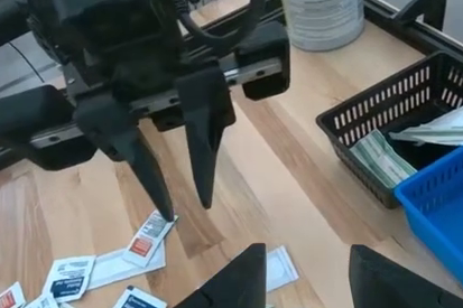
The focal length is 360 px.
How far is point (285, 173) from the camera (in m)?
0.386
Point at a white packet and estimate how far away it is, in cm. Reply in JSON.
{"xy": [70, 271], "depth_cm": 37.0}
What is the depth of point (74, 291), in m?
0.353
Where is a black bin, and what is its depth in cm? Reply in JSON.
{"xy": [438, 83], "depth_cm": 37.7}
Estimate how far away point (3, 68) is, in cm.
253.1
